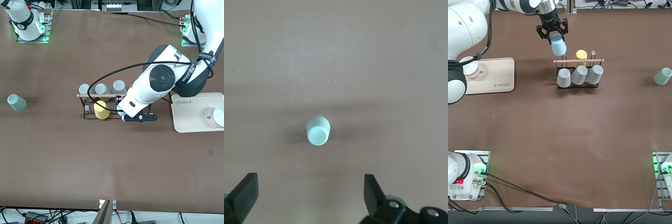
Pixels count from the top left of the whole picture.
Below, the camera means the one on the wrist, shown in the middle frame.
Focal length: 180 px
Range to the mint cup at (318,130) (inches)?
19.1
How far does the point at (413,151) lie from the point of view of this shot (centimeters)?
61.0
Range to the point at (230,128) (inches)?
21.4
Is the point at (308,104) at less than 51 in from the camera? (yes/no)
yes
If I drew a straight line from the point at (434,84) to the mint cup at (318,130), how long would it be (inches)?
15.1
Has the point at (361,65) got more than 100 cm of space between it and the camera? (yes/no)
no
